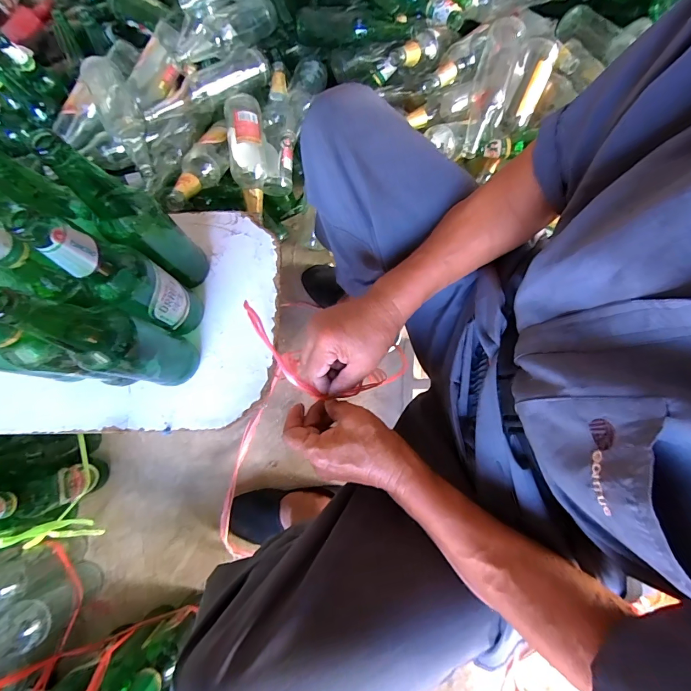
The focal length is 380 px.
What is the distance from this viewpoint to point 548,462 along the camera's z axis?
0.271 metres

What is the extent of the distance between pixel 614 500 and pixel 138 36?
1.104 metres

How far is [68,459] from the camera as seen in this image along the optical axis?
72.3cm

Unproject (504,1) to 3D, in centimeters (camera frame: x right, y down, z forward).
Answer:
(31.1, -67.2, 67.9)

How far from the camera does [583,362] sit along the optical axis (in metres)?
0.250

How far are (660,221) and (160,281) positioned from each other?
1.475 ft

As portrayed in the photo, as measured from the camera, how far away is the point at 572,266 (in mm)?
238

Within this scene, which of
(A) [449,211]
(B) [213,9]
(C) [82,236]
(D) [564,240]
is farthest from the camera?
(B) [213,9]

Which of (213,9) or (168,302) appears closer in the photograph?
(168,302)

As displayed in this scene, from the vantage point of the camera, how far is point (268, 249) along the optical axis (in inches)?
22.05

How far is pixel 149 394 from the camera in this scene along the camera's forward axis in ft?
1.739

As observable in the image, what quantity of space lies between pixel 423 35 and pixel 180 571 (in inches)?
43.50

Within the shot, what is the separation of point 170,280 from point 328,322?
211mm

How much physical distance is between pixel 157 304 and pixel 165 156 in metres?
0.396

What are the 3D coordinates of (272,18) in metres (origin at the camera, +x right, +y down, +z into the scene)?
(-0.146, -0.662, 0.719)

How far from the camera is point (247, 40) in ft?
2.310

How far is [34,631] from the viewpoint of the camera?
1.973ft

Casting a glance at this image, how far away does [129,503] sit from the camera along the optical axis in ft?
2.534

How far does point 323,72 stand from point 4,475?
923 mm

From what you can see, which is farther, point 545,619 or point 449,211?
point 449,211

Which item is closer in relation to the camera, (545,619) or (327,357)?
(545,619)

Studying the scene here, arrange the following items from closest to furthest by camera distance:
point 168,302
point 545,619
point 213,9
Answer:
point 545,619, point 168,302, point 213,9

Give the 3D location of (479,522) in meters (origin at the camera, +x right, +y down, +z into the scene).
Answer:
(0.115, 0.149, 0.333)
